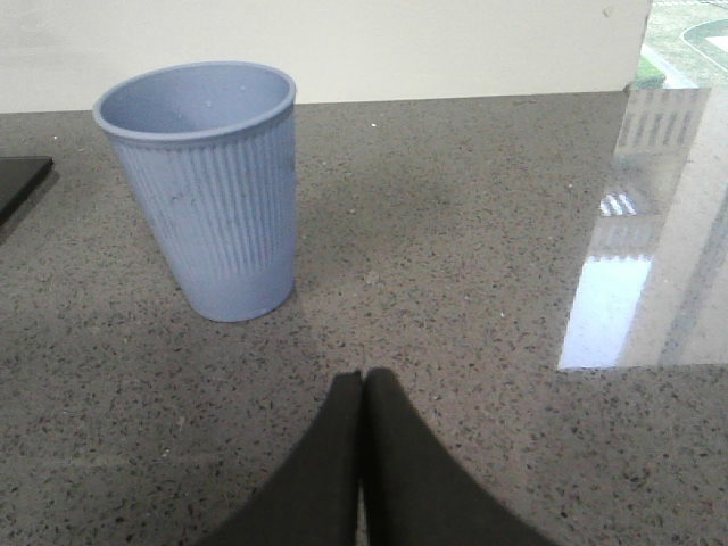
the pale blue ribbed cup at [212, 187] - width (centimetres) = 7
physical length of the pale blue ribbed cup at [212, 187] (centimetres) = 12
